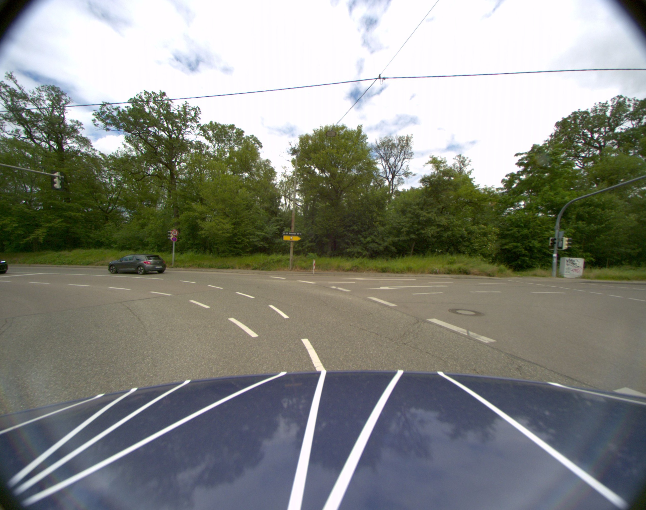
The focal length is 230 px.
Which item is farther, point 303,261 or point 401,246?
point 401,246

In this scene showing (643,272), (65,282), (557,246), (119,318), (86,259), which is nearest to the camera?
(119,318)

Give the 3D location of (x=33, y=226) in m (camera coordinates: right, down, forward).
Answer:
(-32.83, -3.53, 25.57)

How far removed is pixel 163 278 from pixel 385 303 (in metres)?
14.6

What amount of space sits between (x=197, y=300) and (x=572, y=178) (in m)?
39.4

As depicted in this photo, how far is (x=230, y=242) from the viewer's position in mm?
22055

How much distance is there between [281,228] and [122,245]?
69.4 ft

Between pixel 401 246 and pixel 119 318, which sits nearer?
pixel 119 318

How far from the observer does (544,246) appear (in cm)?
2037

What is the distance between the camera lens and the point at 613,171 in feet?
73.3

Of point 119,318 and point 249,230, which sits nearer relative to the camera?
point 119,318

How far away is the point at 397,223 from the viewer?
74.8ft

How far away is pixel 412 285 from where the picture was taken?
12.6 metres

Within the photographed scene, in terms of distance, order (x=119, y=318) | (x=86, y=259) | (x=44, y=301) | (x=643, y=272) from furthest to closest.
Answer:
(x=86, y=259) > (x=643, y=272) > (x=44, y=301) > (x=119, y=318)

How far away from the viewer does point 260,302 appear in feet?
26.4

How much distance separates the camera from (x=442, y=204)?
65.8 ft

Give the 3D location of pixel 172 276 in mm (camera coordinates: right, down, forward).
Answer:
(-10581, 1347, 15783)

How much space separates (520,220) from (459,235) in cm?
666

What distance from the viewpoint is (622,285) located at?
47.5 ft

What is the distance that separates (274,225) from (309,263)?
301 inches

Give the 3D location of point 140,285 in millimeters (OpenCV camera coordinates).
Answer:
(-9761, 1480, 12046)

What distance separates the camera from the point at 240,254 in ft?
71.3

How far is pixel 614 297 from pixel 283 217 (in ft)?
80.4
